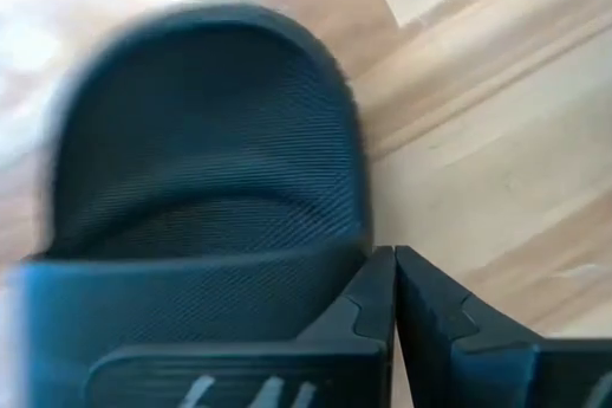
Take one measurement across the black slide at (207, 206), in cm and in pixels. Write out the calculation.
True size ≈ 11.3 cm
Opposite edges: (50, 206), (369, 206)
Apparent size = 369 − 50 = 319 px
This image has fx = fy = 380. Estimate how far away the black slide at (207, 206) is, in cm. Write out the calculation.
Depth = focal length × true size ÷ apparent size = 380 × 11.3 ÷ 319 = 13.5 cm
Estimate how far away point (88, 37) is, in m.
0.126
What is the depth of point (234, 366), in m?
0.035
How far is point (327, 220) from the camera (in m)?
0.124
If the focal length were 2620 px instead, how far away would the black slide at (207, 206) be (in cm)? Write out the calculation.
Depth = focal length × true size ÷ apparent size = 2620 × 11.3 ÷ 319 = 92.8 cm
